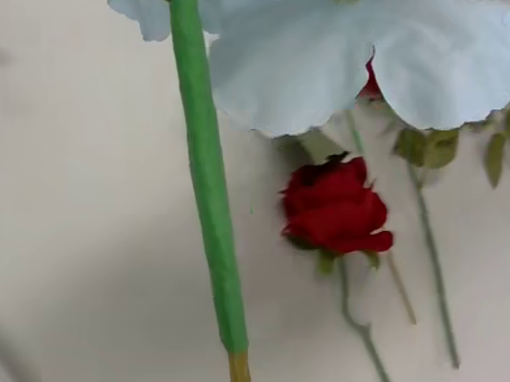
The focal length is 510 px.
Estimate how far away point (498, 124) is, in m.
0.551
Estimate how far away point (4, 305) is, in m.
0.304
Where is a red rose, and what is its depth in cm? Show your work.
Pixel: (335, 206)
Endpoints: (283, 205), (384, 205)
Size in pixels = 384 − 283 = 101 px
Real size ≈ 7.6 cm
Depth = focal length × real size ÷ size in pixels = 510 × 7.6 ÷ 101 = 38.4 cm
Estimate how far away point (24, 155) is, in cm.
32.7
